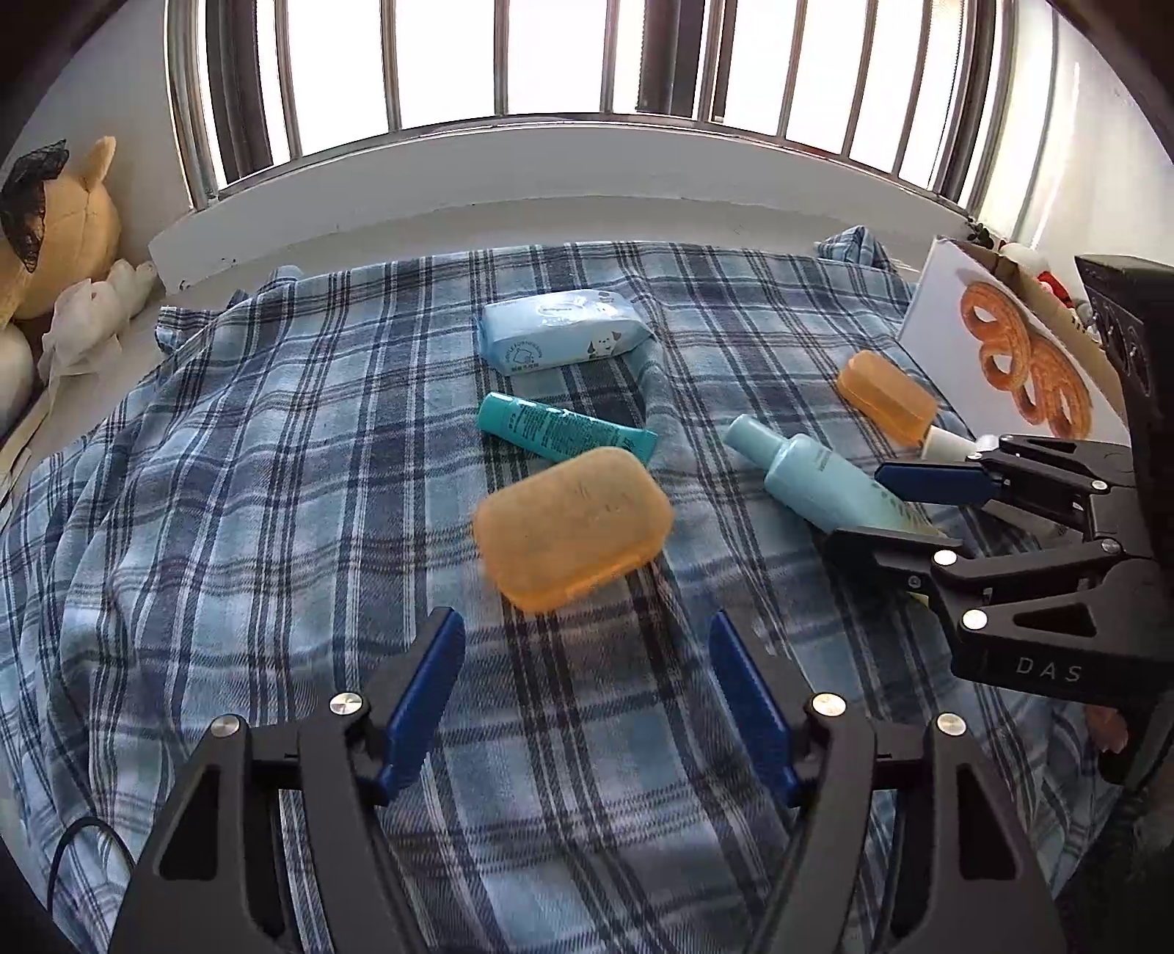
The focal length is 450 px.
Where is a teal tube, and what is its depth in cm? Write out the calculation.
Location: (566, 434)
Edge pixels: (477, 414), (650, 459)
Span in the image = √((650 − 477)² + (459 − 414)²) = 179 px
Physical span ≈ 7.1 cm
Distance from the camera = focal length × physical span ÷ span in the image = 450 × 7.1 ÷ 179 = 17.8 cm
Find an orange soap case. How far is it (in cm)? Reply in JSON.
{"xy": [573, 529], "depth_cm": 13.2}
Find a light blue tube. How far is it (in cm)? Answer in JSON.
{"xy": [822, 478], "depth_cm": 15.1}
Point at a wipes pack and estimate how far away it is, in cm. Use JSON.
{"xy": [566, 338], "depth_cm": 20.5}
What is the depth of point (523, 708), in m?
0.12
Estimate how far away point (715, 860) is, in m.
0.09
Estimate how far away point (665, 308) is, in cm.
25.9
